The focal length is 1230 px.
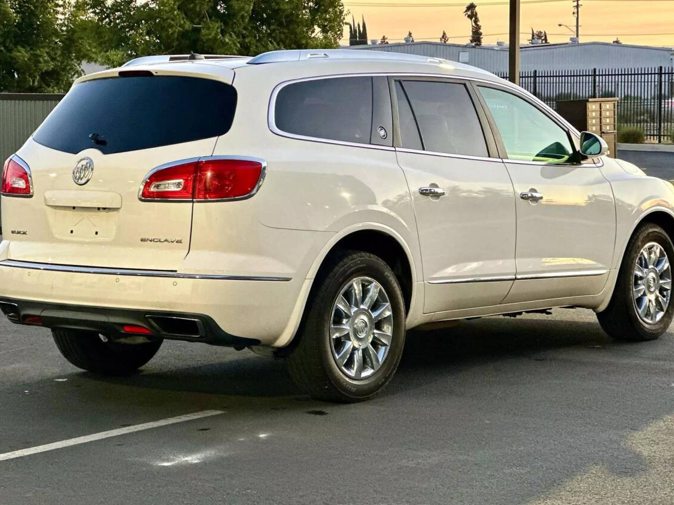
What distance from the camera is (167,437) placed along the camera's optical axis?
598 centimetres

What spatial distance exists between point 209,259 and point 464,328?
3.88 metres

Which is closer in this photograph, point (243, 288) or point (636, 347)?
point (243, 288)

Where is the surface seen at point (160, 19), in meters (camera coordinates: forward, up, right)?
(23.37, 4.45, -3.37)

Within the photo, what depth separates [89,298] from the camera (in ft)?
20.6

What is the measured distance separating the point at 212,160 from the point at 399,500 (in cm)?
205

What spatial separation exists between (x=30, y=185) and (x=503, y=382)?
2.98m

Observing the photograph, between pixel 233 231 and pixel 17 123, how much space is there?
11.8 metres

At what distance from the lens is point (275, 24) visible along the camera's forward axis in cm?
2405

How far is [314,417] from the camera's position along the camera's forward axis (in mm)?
6448

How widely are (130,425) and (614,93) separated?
44.8m

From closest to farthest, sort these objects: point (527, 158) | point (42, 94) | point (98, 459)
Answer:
1. point (98, 459)
2. point (527, 158)
3. point (42, 94)

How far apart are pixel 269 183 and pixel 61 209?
3.86 ft

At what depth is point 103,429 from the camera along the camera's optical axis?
6168 millimetres

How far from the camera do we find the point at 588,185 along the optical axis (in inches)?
323

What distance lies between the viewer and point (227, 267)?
6.04m

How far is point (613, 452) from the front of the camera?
18.7 ft

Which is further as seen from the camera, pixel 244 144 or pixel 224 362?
pixel 224 362

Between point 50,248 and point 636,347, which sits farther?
point 636,347

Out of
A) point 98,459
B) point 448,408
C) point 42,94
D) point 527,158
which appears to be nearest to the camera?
point 98,459

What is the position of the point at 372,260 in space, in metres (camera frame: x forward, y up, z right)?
(6.68, -0.04, 0.19)

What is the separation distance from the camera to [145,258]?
20.2ft

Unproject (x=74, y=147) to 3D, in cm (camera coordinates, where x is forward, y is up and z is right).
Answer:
(655, 56, -140)
